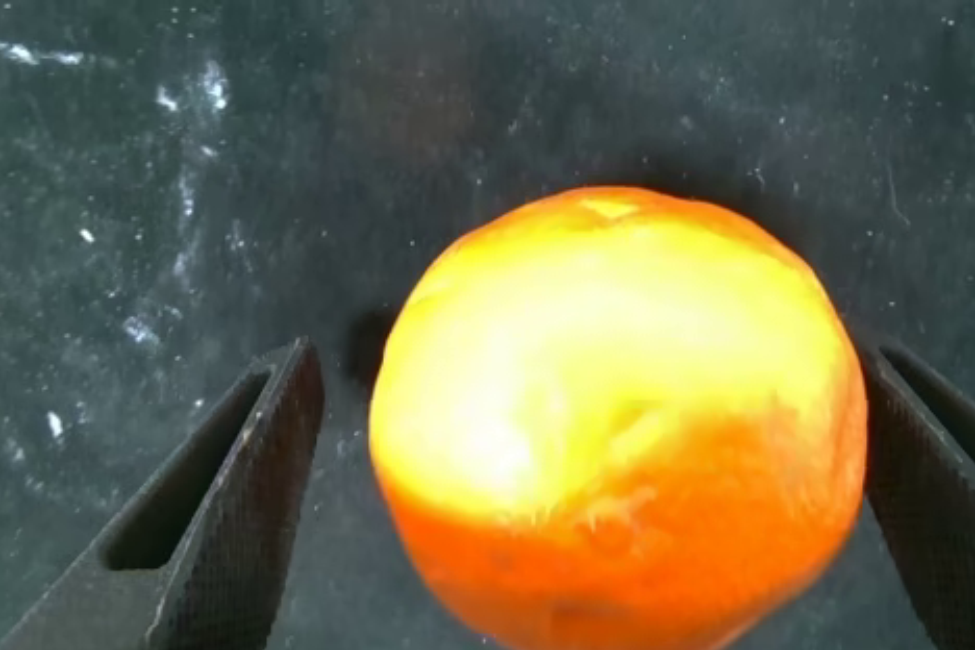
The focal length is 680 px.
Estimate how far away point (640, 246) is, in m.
0.076
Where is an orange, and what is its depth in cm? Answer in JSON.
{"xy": [619, 403], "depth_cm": 7.0}
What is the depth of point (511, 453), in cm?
7.2
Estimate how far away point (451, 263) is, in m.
0.087
